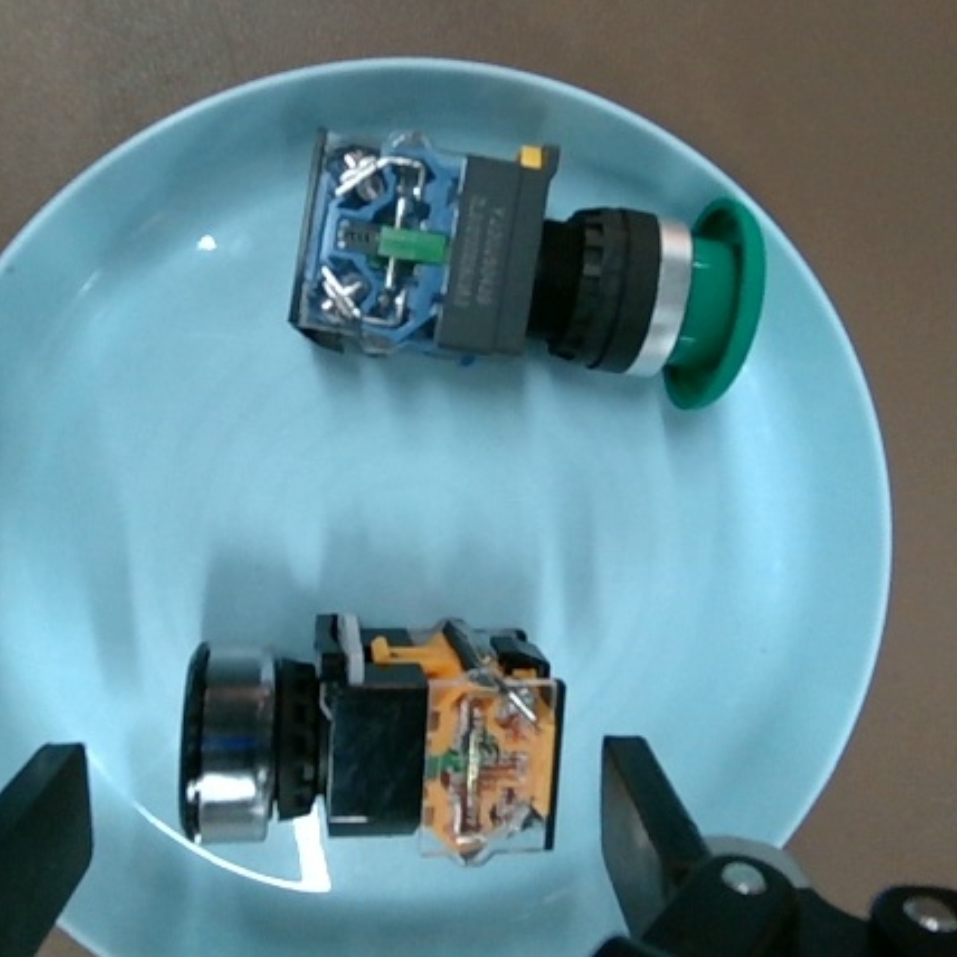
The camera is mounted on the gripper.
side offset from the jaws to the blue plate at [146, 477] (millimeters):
40 left
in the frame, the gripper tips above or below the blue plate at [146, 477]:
below
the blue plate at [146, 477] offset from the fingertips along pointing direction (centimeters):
0.9
